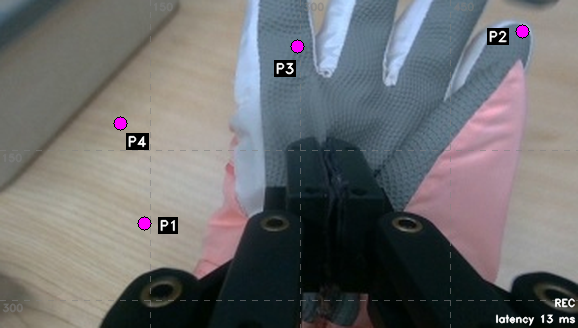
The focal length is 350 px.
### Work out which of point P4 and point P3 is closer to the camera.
point P3

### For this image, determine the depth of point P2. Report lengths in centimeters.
13.8 cm

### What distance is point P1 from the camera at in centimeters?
21.7 cm

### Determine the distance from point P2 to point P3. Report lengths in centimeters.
9.0 cm

